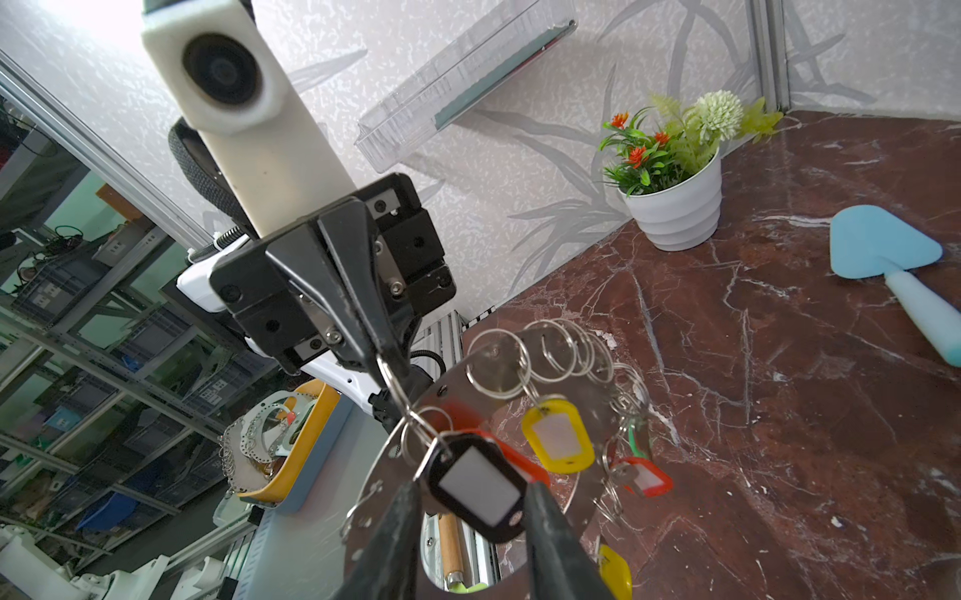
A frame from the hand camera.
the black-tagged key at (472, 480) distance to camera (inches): 4
